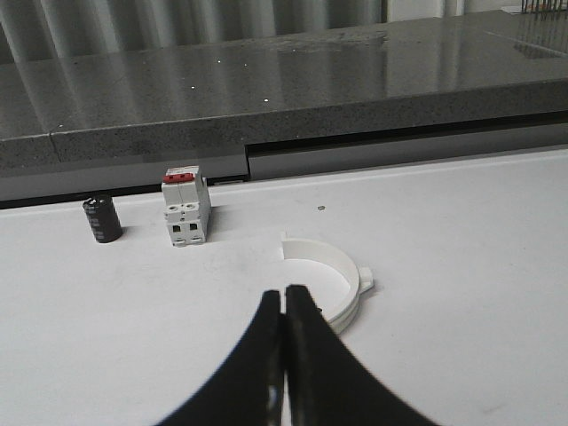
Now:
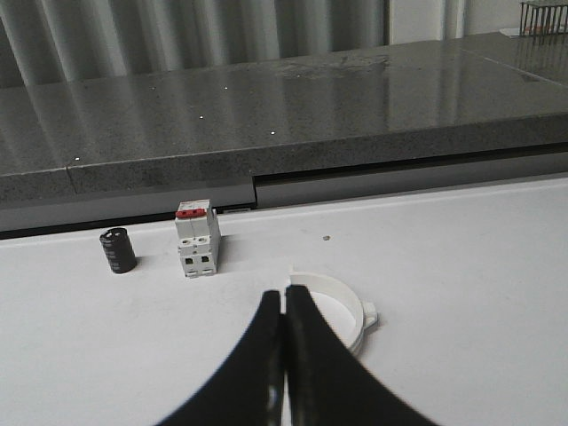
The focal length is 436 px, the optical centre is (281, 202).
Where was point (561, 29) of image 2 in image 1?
[563, 6]
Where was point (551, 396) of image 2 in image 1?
[559, 360]
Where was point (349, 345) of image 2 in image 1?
[343, 311]
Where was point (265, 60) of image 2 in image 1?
[261, 37]
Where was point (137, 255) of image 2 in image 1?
[122, 225]
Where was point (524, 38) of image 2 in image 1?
[526, 14]
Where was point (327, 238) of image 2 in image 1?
[322, 208]
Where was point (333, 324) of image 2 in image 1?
[326, 290]
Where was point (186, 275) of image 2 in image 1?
[174, 244]
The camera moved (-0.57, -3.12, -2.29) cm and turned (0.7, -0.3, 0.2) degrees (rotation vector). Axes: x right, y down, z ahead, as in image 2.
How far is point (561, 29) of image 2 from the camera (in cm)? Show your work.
In image 1: (563, 6)
Lens distortion: small
With the camera's turn undone = (563, 6) rotated by (-0.7, 0.3, -0.2) degrees = (564, 11)
Disparity in y = 11 - 29 = -18 px
Pixels from centre = 11 - 202 = -191 px
Depth = (focal length · move down - pixels from centre · move ahead) / disparity = (436 · (-3.12) - (-191) · (-2.29)) / (-18) = (-1360.32 - 437.39) / (-18) = -1797.71 / (-18) = 99.9 cm
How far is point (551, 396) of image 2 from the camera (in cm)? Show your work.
In image 1: (559, 360)
Lens distortion: small
With the camera's turn undone = (559, 360) rotated by (-0.7, 0.3, -0.2) degrees = (564, 366)
Disparity in y = 366 - 396 = -30 px
Pixels from centre = 366 - 202 = 164 px
Depth = (focal length · move down - pixels from centre · move ahead) / disparity = (436 · (-3.12) - 164 · (-2.29)) / (-30) = (-1360.32 - (-375.56)) / (-30) = -984.76 / (-30) = 32.8 cm
